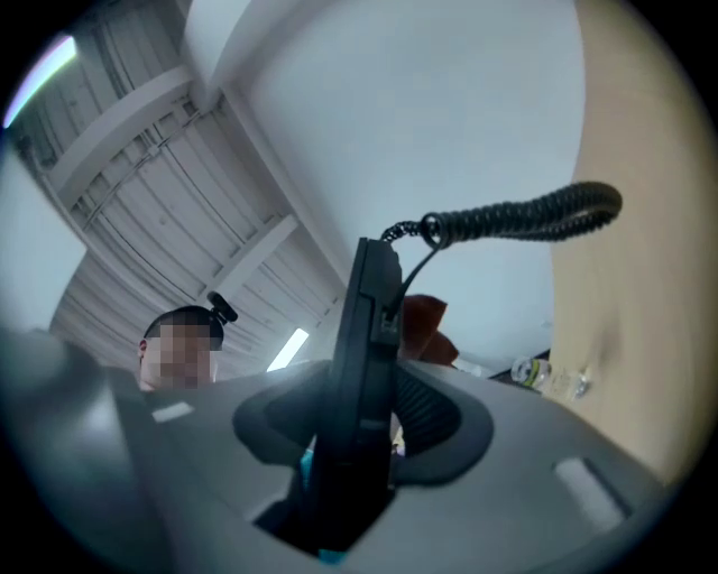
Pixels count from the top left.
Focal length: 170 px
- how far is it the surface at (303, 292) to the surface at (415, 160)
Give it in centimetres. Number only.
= 192.2
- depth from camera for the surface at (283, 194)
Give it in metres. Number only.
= 1.259
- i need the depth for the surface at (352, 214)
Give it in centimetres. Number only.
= 124.1
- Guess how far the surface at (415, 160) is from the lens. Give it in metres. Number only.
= 0.688
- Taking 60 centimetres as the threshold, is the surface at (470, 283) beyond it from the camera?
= yes
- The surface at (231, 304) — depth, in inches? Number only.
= 57.4
